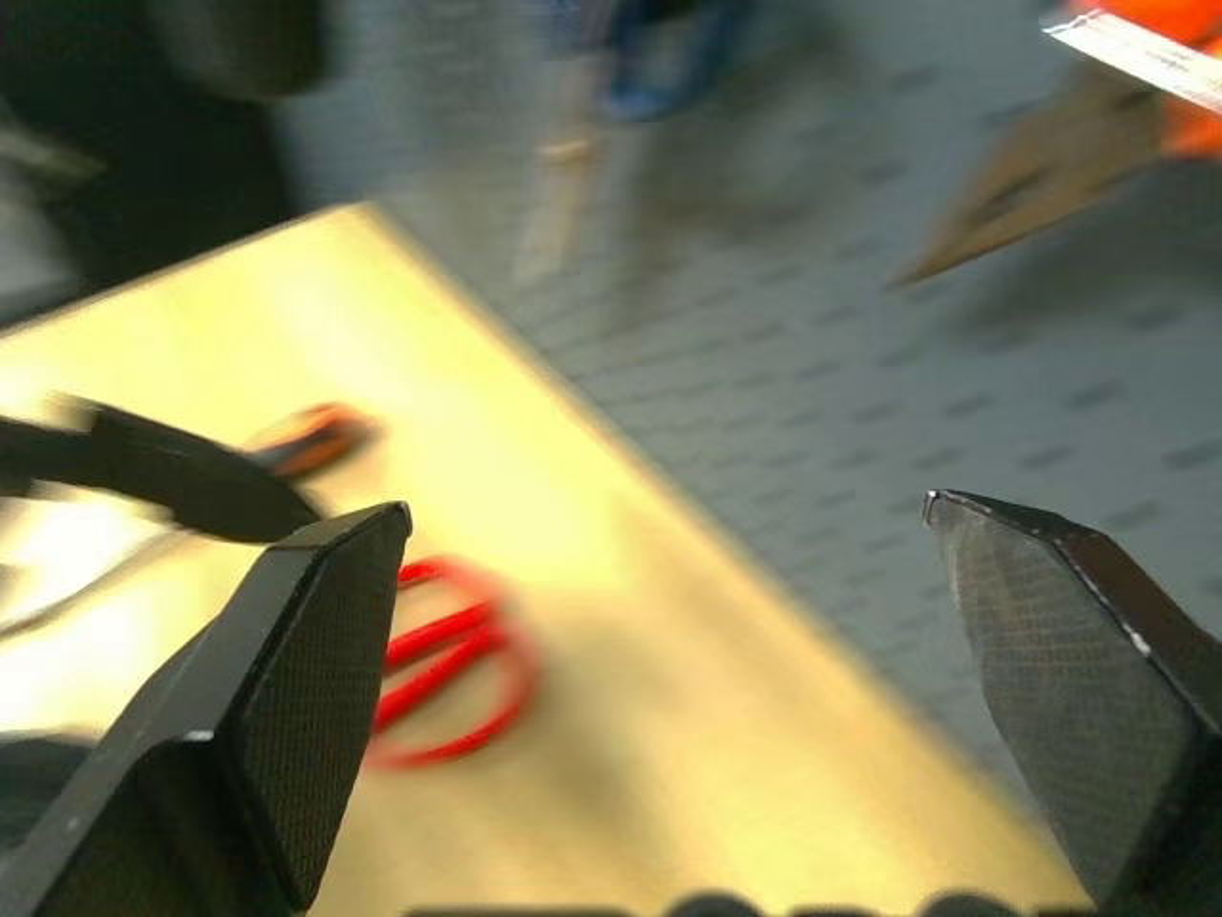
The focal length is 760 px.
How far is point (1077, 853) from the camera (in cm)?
7.5
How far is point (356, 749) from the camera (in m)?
0.09
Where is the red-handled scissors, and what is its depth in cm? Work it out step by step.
Pixel: (472, 631)
Opposite edges: (445, 759), (477, 573)
Size in pixels = sqrt((477 - 445)**2 + (759 - 573)**2) = 189 px
True size ~ 8.4 cm
Distance = focal length * true size / size in pixels = 760 * 8.4 / 189 = 33.8 cm
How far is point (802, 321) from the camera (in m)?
0.25
